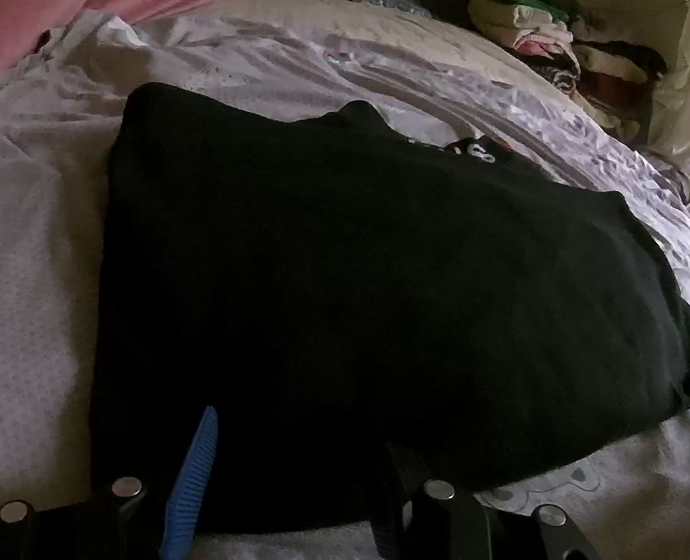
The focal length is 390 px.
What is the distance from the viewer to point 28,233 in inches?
5.75

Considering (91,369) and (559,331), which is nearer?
(91,369)

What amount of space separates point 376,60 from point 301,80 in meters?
0.210

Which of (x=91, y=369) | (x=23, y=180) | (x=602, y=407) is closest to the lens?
(x=91, y=369)

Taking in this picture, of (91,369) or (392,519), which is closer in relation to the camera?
(392,519)

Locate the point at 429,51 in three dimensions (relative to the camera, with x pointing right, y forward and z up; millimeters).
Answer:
(211, 764, 520)

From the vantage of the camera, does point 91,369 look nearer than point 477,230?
Yes

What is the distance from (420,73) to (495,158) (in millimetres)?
273

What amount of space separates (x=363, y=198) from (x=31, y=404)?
0.164 meters

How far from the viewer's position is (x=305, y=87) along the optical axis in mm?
333

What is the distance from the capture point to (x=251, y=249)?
14.3cm

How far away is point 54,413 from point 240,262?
8.8cm

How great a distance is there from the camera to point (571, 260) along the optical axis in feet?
0.664

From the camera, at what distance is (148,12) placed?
57.5cm

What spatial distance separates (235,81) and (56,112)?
0.163 m

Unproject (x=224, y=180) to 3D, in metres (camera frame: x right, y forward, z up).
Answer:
(-0.051, 0.159, 0.044)

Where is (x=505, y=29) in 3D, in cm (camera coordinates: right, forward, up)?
(73.0, 132.2, 107.9)

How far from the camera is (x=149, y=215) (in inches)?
5.52

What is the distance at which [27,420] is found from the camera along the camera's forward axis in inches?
3.70

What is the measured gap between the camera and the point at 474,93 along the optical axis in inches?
19.58

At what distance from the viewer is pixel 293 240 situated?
0.150 m

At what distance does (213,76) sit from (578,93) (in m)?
1.692

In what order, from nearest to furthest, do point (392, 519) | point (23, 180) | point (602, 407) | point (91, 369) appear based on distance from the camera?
point (392, 519), point (91, 369), point (602, 407), point (23, 180)
